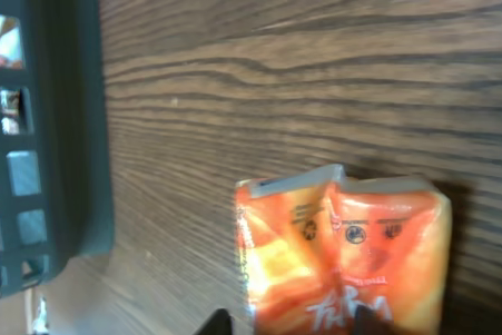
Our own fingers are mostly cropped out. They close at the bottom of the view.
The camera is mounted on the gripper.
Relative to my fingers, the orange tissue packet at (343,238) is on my right.
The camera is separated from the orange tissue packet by 8 centimeters.
